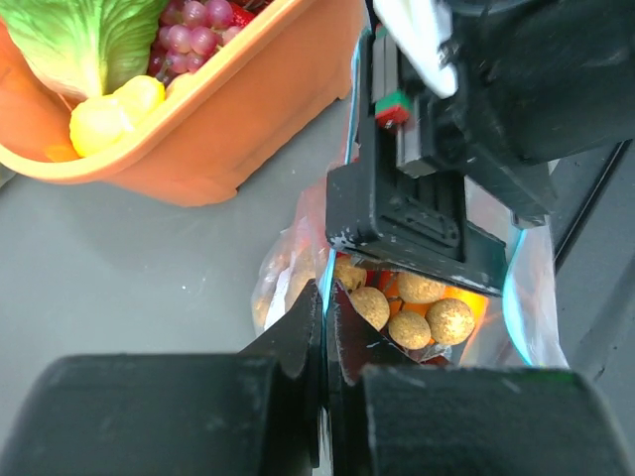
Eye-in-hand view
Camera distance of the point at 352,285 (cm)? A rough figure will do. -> around 22 cm
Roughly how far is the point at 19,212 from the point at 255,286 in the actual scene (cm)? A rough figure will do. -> around 27 cm
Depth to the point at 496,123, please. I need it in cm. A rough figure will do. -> around 10 cm
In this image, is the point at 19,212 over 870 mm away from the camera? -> no
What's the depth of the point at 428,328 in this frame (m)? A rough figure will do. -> around 0.20 m
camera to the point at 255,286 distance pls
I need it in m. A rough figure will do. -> around 0.35 m
